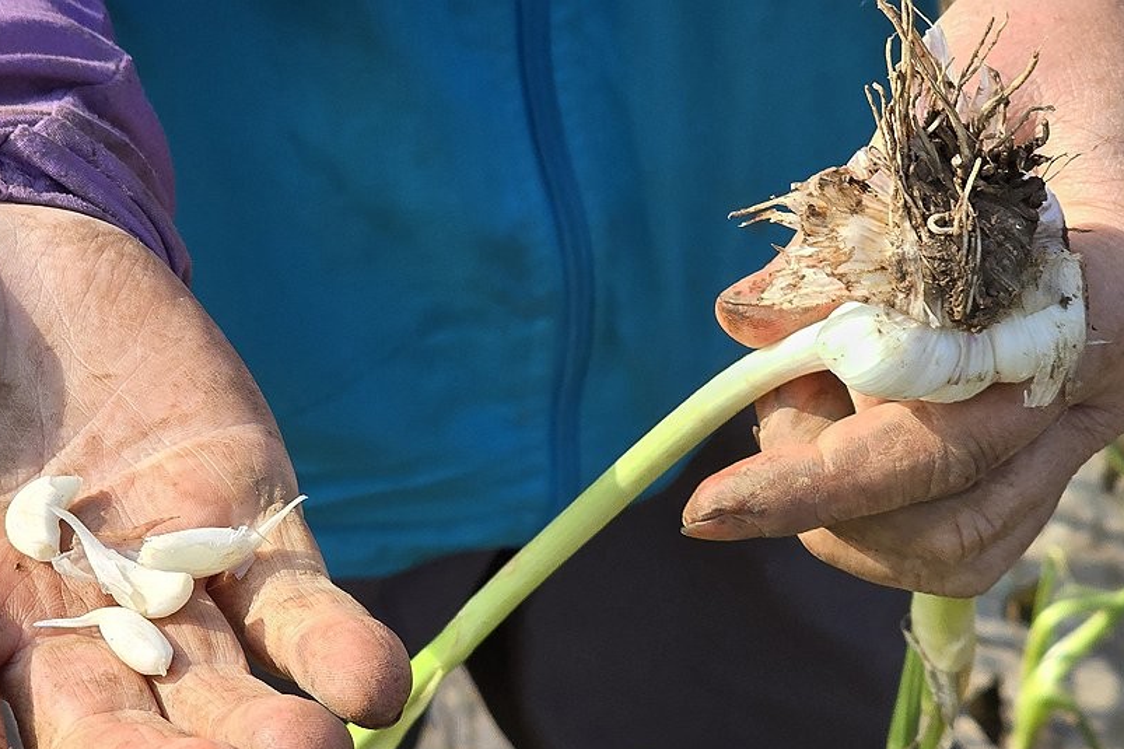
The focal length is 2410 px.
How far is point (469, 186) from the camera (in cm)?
54.2
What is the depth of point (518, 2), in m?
0.525
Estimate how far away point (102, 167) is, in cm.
48.7
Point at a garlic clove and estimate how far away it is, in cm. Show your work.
Position in the image: (209, 546)
Opposite edges: (142, 563), (307, 496)
Span in pixels = sqrt((307 - 142)^2 + (563 - 496)^2) = 178 px
True span ≈ 3.4 cm
Depth = focal length * true span / span in pixels = 2410 * 3.4 / 178 = 46.0 cm
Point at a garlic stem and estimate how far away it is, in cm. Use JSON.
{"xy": [486, 618], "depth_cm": 49.6}
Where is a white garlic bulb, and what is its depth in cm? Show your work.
Position in the image: (959, 350)
Opposite edges: (830, 370), (1082, 312)
Span in pixels = sqrt((1082 - 830)^2 + (370 - 312)^2) = 259 px
True span ≈ 5.0 cm
Depth = focal length * true span / span in pixels = 2410 * 5.0 / 259 = 46.5 cm
